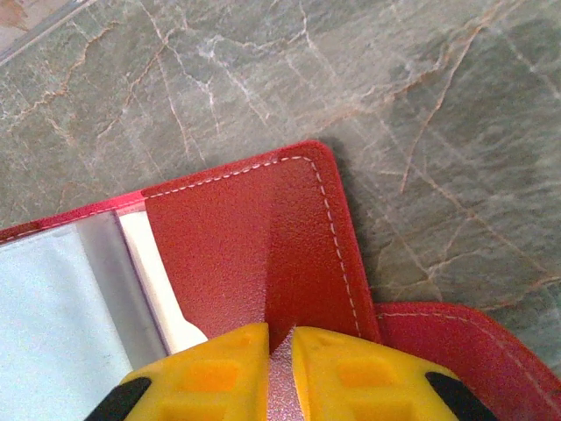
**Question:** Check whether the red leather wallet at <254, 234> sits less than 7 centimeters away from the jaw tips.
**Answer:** yep

